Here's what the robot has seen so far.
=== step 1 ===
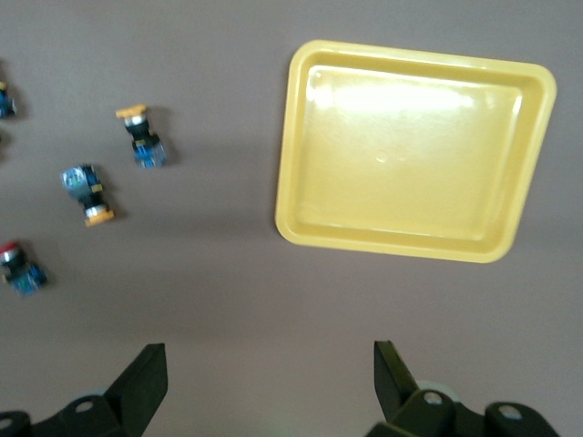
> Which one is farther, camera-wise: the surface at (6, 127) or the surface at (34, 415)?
surface at (34, 415)
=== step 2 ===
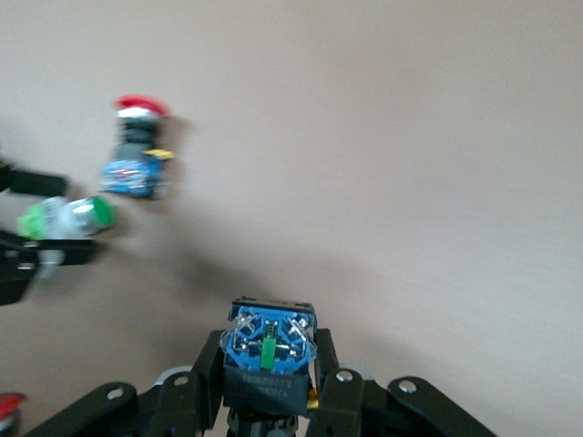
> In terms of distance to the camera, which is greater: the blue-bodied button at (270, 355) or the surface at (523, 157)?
surface at (523, 157)
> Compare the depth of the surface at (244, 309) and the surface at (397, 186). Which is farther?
surface at (397, 186)
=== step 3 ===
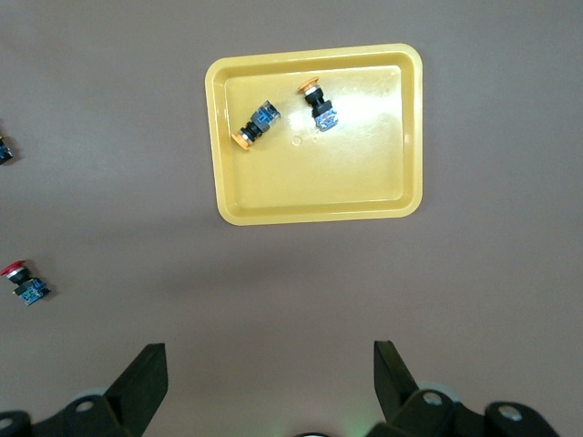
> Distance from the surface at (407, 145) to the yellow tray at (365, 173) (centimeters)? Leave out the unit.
7.9
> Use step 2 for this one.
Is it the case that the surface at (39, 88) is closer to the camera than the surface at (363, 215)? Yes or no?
No
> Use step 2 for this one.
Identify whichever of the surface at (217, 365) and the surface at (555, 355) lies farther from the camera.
surface at (555, 355)
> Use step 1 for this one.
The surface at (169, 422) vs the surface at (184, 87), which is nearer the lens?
surface at (184, 87)
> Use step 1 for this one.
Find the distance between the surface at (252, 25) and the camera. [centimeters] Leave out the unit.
44.2
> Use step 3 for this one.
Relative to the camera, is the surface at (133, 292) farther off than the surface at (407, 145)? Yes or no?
Yes
